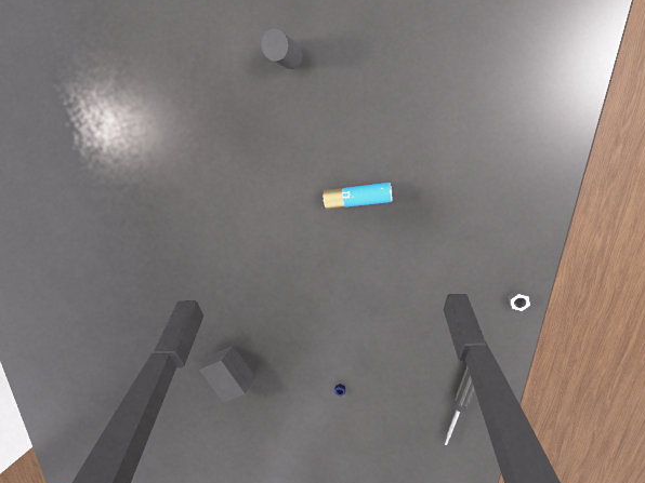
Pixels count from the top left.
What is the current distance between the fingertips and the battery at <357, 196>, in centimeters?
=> 12.3 centimeters.
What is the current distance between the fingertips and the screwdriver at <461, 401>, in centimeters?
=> 21.5 centimeters.
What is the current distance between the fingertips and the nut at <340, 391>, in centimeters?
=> 21.6 centimeters.
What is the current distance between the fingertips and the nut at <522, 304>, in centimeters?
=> 19.2 centimeters.
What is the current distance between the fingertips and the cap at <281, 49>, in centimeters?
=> 16.4 centimeters.
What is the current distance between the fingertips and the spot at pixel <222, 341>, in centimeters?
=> 23.1 centimeters.
